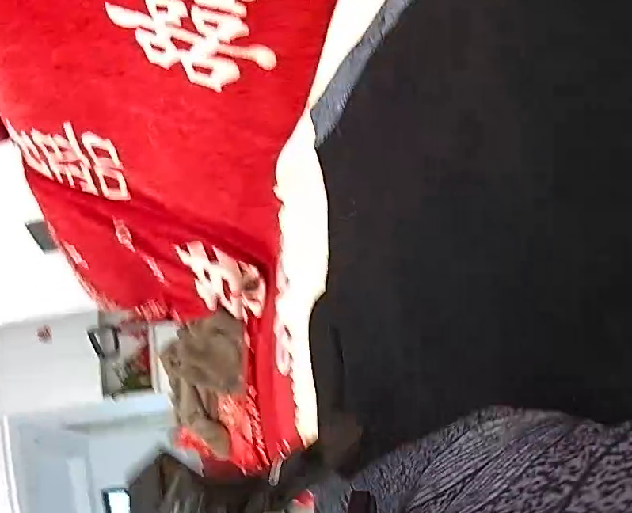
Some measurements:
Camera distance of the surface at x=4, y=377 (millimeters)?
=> 2912 millimeters
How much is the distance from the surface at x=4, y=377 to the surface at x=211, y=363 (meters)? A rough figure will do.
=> 2.50 meters
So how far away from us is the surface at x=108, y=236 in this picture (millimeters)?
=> 1077 millimeters
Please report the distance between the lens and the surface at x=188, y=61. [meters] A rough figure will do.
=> 0.54 meters
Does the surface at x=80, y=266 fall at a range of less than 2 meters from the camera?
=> yep
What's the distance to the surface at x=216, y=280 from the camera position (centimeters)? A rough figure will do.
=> 115 centimeters
